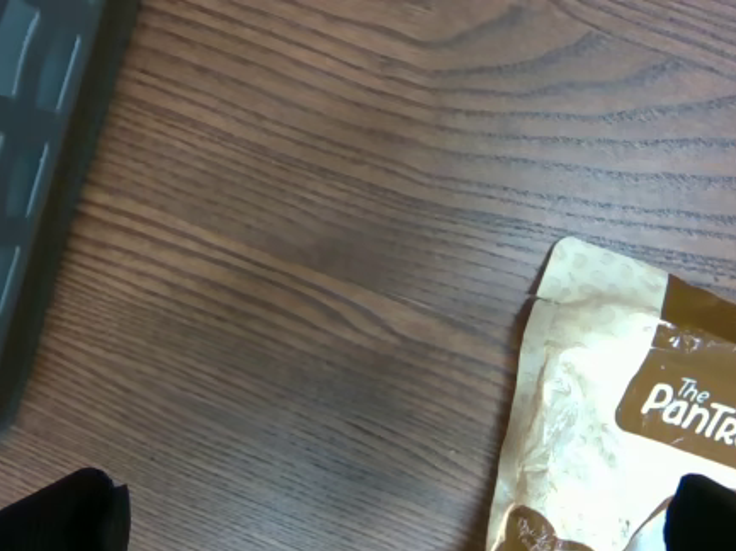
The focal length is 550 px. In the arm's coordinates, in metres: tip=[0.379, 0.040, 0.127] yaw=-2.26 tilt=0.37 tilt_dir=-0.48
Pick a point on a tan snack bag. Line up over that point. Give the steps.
Tan snack bag: at (680, 383)
Where the gripper would land: (408, 356)
Error right in the image: about 0.103 m
Error up in the image: about -0.005 m
Image right, in the arm's axes = (cos(yaw), sin(yaw)) = (cos(-2.26), sin(-2.26)) = (-0.636, -0.772)
Image up, in the arm's axes = (-sin(yaw), cos(yaw)) = (0.772, -0.636)
Move = error right * image right + error up * image up = 0.103 * (-0.636, -0.772) + (-0.005) * (0.772, -0.636) = (-0.069, -0.076) m
Goal = tip + move = (0.379, 0.040) + (-0.069, -0.076) = (0.310, -0.036) m
Length of the move = sqrt((-0.069)^2 + (-0.076)^2) = 0.103 m
Lined up to begin with (within 0.02 m)? 0.103 >= 0.02, so no
